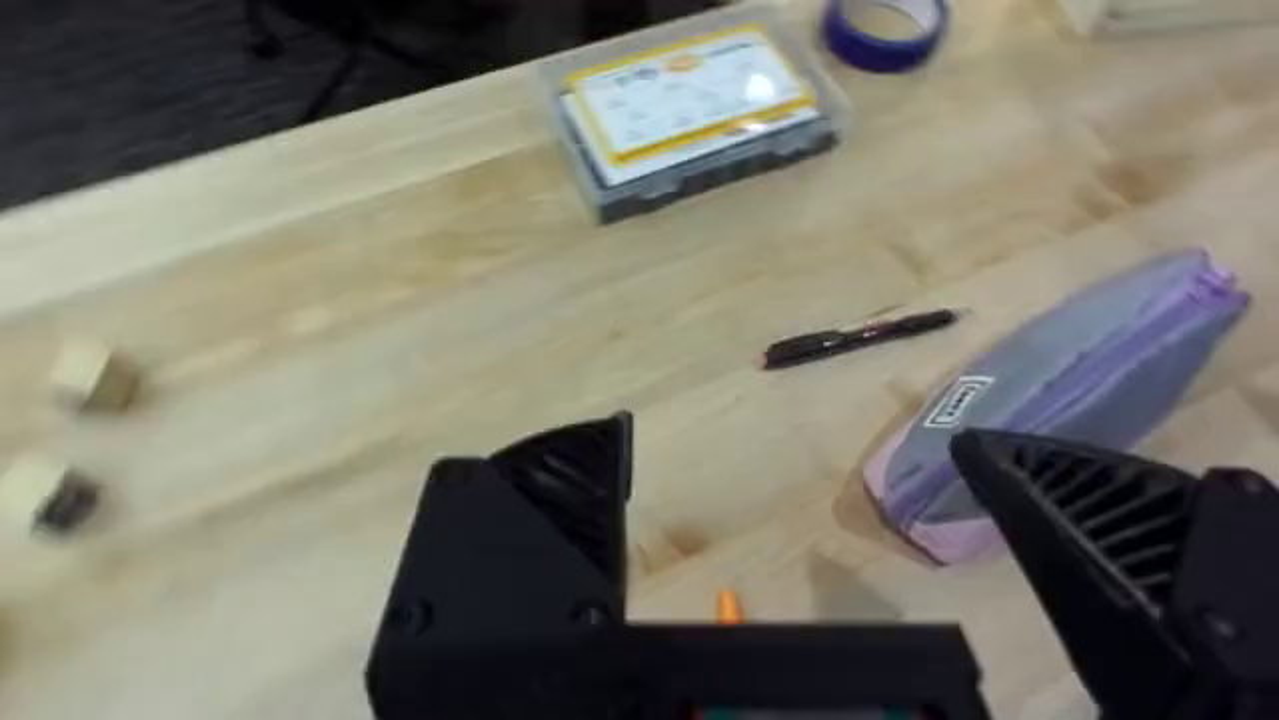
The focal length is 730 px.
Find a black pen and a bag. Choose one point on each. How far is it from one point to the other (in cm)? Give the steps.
Black pen: at (860, 335), depth ≈ 45.2 cm
Bag: at (1080, 391), depth ≈ 34.1 cm
Offset across the image ≈ 7.5 cm
Depth offset = 45.2 − 34.1 = 11.1 cm
Total distance = √(offset across the image² + depth offset²) = √(7.5² + 11.1²) = 13.4 cm
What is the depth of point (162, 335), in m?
0.456
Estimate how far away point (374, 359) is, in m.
0.449
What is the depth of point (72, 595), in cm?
39.1
